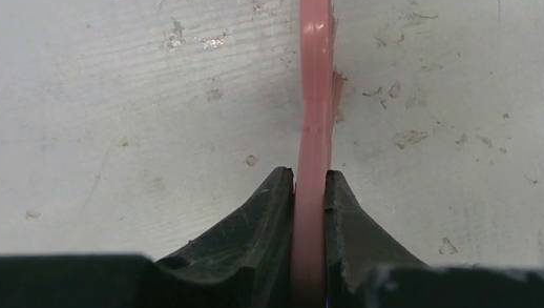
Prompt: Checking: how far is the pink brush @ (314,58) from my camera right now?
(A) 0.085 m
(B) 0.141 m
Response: B

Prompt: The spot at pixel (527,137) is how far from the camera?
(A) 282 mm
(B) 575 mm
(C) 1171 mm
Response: A

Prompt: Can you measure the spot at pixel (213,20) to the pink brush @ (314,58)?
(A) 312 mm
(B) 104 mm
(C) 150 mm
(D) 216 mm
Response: C

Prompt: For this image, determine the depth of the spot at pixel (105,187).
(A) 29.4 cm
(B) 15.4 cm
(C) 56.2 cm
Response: A

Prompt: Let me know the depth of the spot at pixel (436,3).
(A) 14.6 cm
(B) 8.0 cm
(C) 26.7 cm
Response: C

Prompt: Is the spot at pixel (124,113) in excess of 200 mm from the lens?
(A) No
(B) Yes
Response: B

